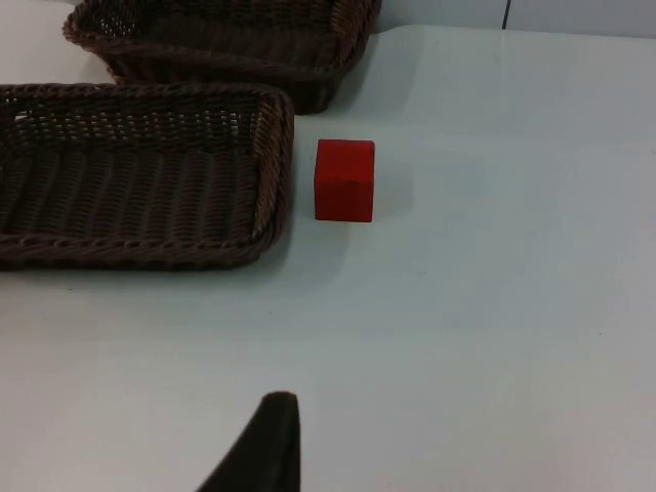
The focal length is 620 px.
- How far does the red cube at (344,180) lie from the point of view of this shot? No need to be exact. Don't use digits.
- Forty-nine centimetres
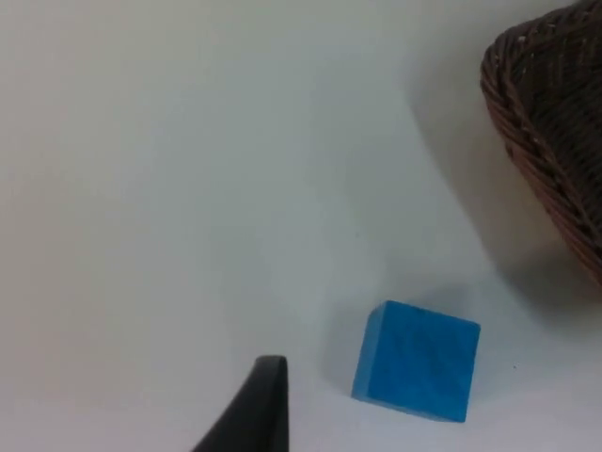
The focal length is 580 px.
- How far does point (38,163) lie from the point of view of this shot? No need to be exact. Don't use digits.
- Thirty-four centimetres
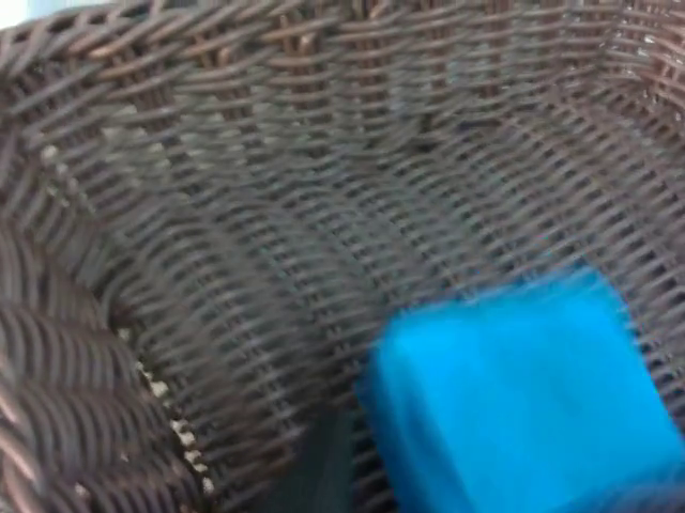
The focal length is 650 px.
- How far does point (284,382) lie from the point of view of this shot? No need to be exact. Don't use digits.
- Eighteen centimetres
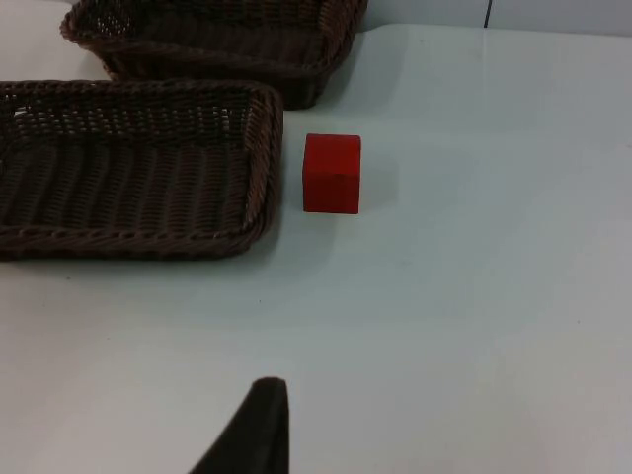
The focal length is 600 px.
- How far does point (548,108) lie from the point of view of this shot? No need to be exact. Don't use digits.
- Sixty-one centimetres
